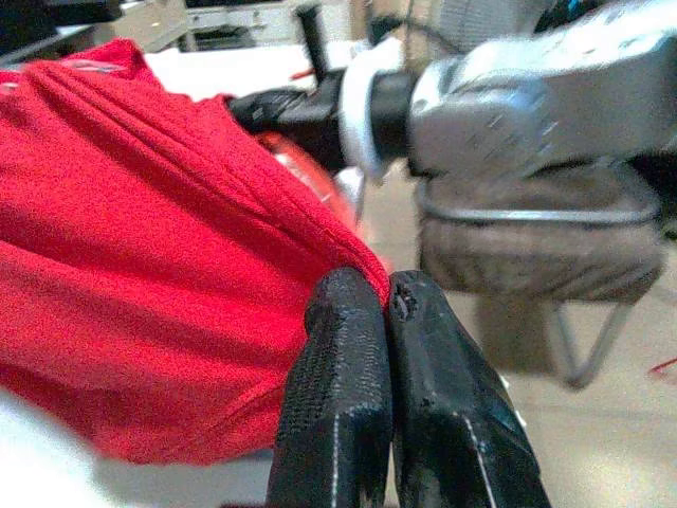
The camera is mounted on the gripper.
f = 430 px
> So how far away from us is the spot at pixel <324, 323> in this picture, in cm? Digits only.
7.1
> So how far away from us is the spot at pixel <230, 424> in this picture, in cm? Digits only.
12.8
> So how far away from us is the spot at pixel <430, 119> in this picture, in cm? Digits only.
19.8
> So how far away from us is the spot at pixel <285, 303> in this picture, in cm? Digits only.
11.6
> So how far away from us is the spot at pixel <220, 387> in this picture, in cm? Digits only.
12.4
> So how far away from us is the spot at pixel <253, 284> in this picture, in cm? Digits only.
11.8
